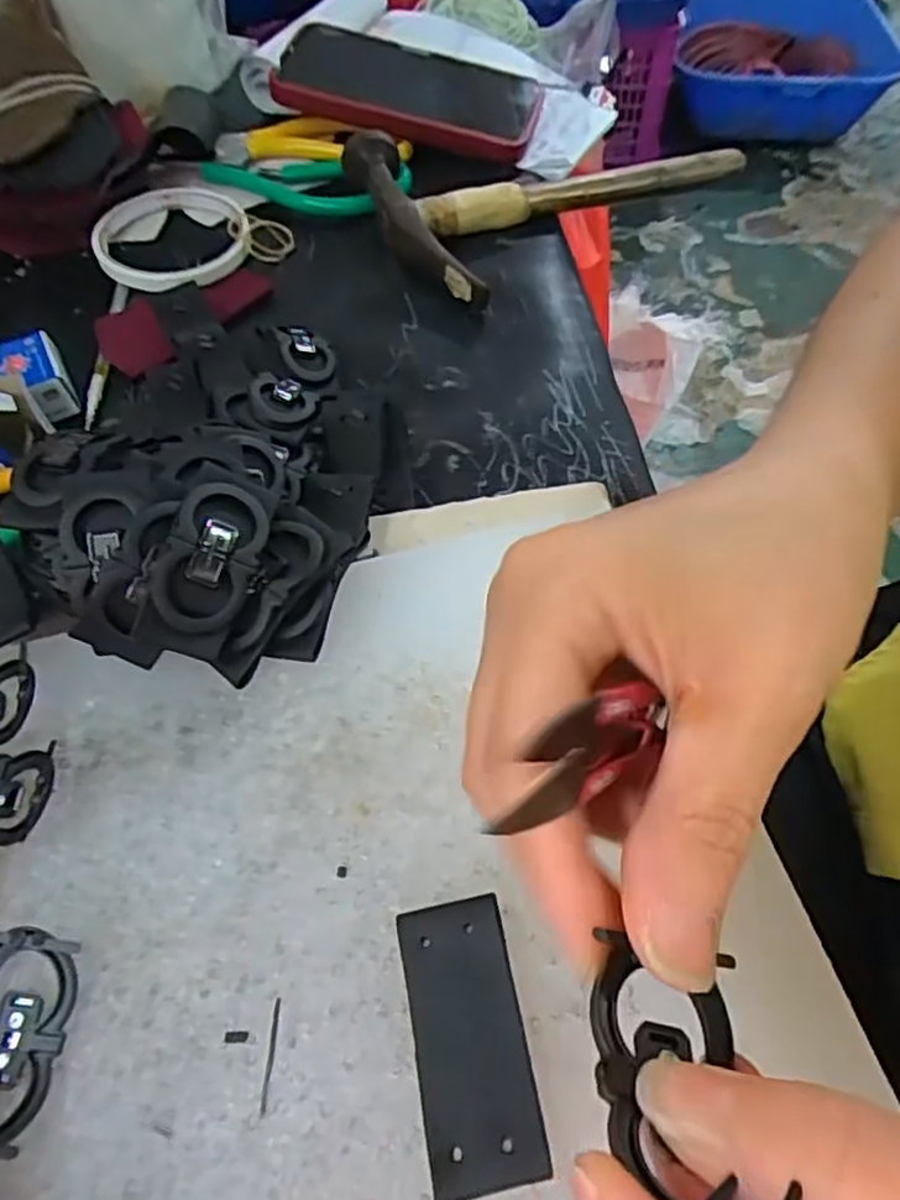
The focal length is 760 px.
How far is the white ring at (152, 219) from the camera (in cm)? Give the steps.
Edge pixels: (92, 251), (250, 227)
Physical span ≈ 9.2 cm
Span in the image = sqrt((250 - 92)^2 + (251 - 227)^2) = 160 px
Depth = focal length * physical span / span in the image = 760 * 9.2 / 160 = 43.7 cm
